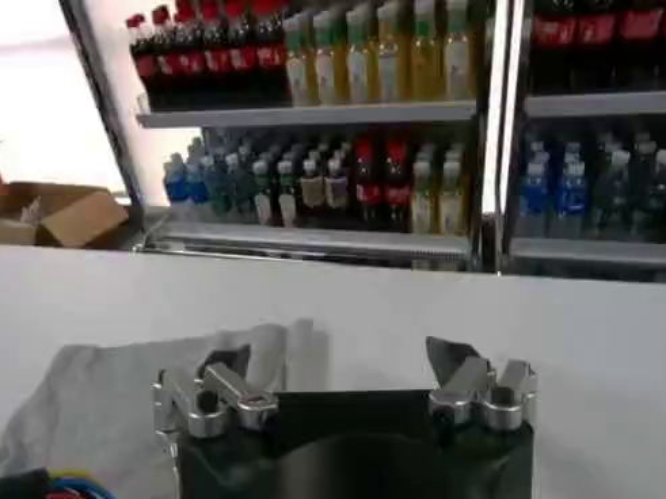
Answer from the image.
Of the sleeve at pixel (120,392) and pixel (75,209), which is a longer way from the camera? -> pixel (75,209)
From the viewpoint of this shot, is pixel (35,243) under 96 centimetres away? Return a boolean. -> false
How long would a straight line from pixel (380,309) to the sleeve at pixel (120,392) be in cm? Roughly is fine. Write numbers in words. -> seventeen centimetres
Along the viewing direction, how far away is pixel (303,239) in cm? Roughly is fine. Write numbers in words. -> one hundred eighteen centimetres
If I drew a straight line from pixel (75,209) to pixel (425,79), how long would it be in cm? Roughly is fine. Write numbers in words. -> one hundred sixty-five centimetres
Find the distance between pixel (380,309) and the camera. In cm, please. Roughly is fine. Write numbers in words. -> thirty-one centimetres
